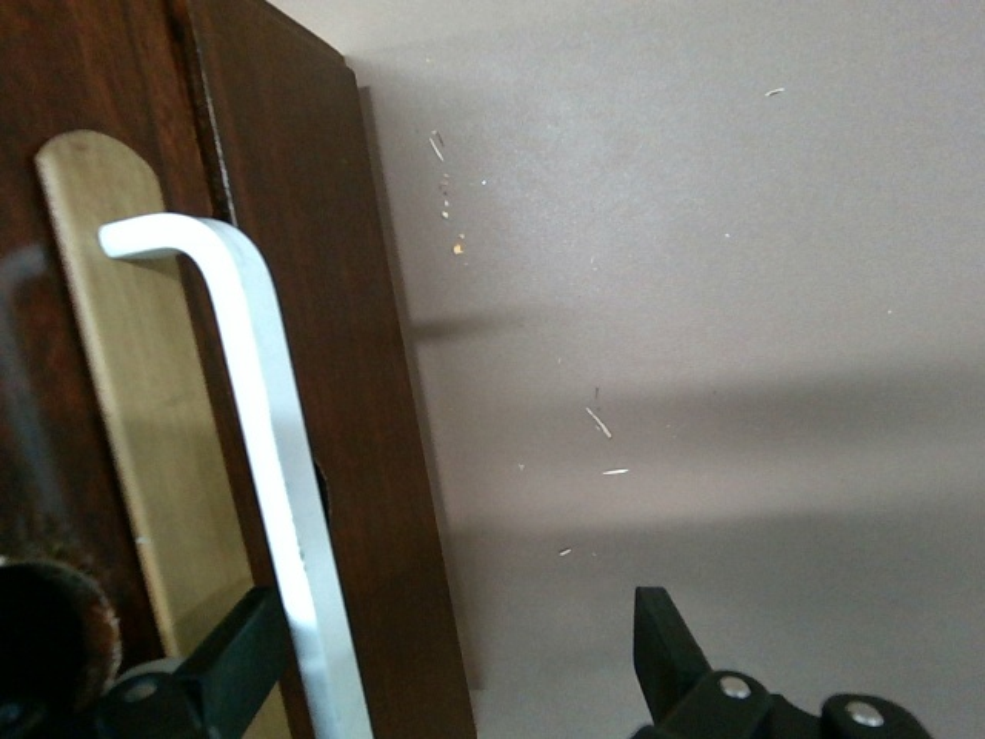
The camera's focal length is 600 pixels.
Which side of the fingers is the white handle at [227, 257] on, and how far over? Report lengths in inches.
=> left: 1.8 inches
